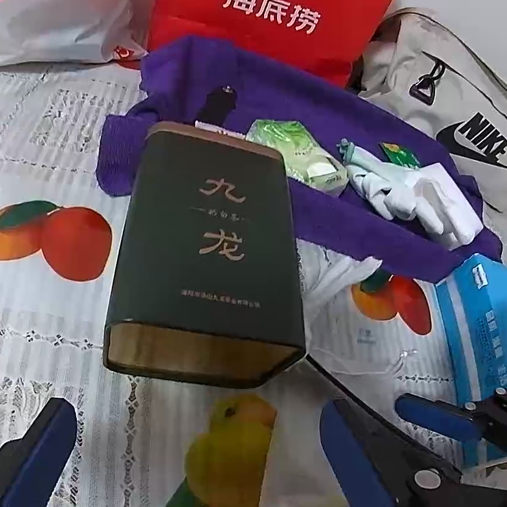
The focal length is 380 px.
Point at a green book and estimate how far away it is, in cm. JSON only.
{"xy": [204, 305], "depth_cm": 13.7}
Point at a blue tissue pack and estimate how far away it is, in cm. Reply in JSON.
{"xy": [492, 324], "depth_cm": 20.7}
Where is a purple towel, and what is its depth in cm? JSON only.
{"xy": [183, 71], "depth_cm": 28.1}
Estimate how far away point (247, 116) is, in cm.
30.8
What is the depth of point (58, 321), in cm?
18.2
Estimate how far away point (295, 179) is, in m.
0.225
